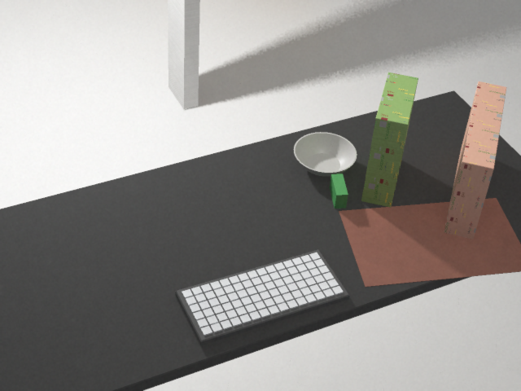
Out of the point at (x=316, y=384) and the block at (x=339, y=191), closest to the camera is the block at (x=339, y=191).
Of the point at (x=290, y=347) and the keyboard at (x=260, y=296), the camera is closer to the keyboard at (x=260, y=296).
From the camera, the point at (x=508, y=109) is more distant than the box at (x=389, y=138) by 157 centimeters.
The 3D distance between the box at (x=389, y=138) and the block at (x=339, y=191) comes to 16 centimeters.
